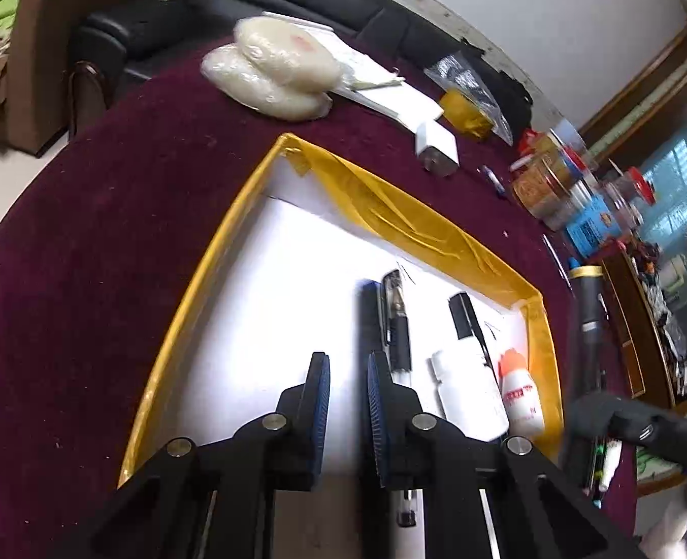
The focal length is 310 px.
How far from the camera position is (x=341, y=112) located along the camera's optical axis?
278 mm

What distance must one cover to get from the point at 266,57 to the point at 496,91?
1.50 metres

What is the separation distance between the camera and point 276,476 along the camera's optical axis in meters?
0.06

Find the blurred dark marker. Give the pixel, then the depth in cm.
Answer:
(373, 334), 16.2 cm

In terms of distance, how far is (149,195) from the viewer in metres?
0.13

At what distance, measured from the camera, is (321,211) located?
181 mm

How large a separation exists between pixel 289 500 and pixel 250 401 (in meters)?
0.04

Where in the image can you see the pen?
(399, 338)

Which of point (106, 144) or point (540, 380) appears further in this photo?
point (540, 380)

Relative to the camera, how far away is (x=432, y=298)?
0.656 feet

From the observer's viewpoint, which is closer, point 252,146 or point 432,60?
point 252,146

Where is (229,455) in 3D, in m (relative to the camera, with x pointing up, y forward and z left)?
(-0.042, 0.063, 0.028)

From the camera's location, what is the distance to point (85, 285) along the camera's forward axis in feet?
0.32

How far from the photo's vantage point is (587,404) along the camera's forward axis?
0.10 m

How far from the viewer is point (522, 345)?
0.21 metres

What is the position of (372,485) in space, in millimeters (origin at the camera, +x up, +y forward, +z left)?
(-93, 120, -13)

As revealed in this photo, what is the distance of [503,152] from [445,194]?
1.228ft

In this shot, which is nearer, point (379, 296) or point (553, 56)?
point (379, 296)

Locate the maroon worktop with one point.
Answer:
(83, 252)

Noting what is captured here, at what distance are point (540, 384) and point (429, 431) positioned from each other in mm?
169
